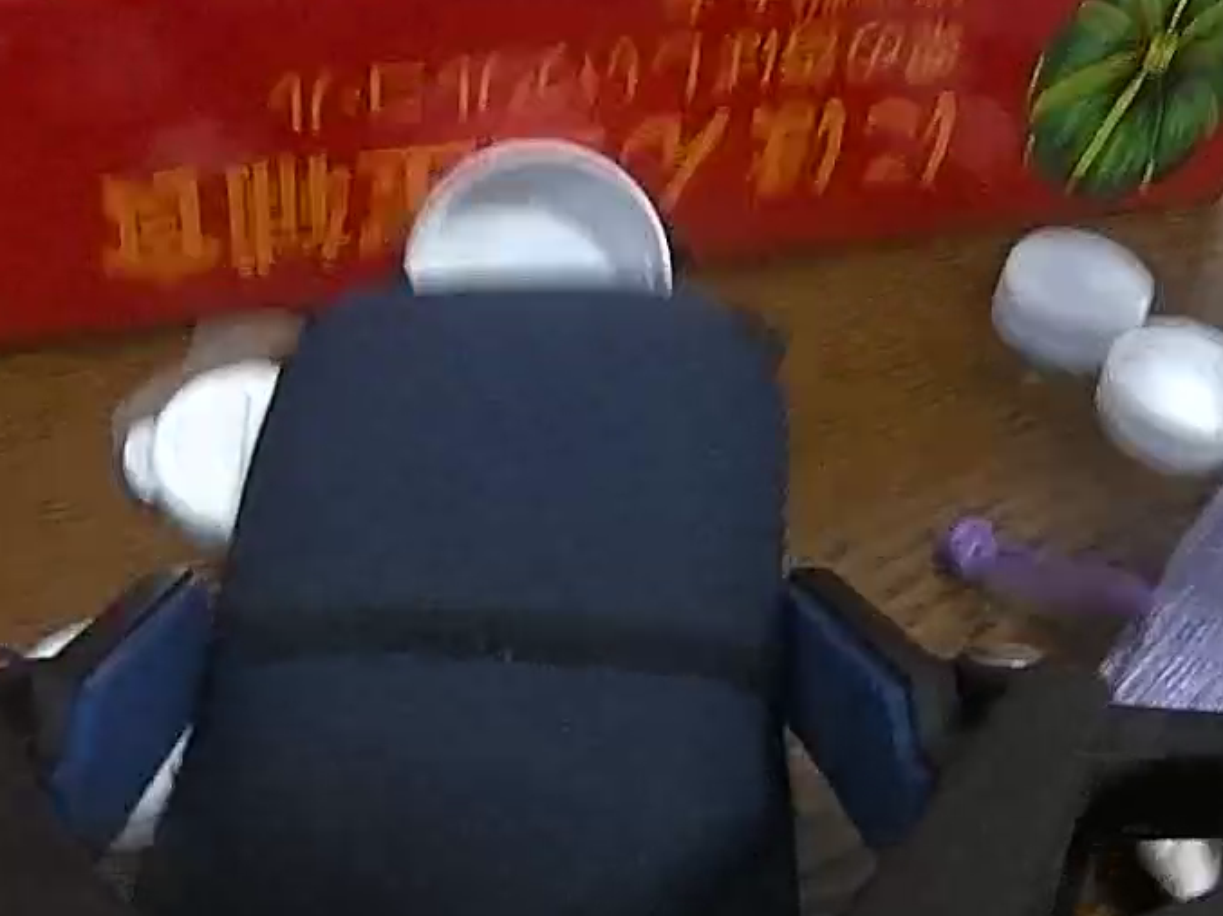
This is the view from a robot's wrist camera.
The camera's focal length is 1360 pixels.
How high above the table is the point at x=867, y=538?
0.0 inches
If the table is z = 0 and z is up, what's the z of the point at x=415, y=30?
2.3 inches
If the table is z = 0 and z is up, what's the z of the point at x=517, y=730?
1.6 inches
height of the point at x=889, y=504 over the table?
0.0 inches
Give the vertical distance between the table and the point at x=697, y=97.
1.6 inches
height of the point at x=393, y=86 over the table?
1.9 inches
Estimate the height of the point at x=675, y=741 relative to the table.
1.7 inches
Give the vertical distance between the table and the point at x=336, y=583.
1.7 inches
